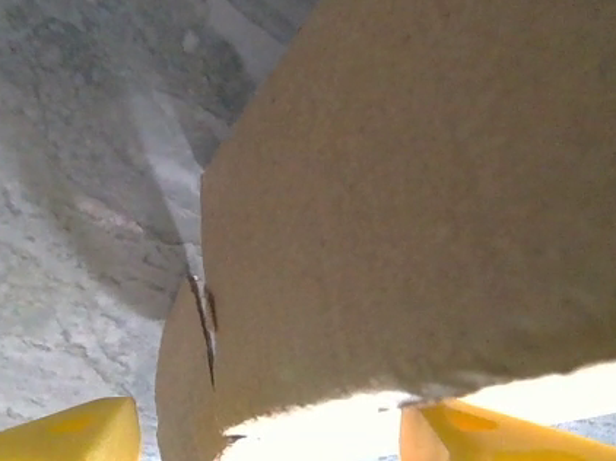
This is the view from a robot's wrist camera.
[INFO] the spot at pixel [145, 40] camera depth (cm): 7.8
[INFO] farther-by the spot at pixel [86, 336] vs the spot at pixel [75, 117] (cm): 2.3
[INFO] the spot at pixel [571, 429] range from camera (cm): 21.5
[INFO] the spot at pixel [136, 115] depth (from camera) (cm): 8.4
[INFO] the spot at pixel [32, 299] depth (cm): 9.4
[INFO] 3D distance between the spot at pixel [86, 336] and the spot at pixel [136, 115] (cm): 4.4
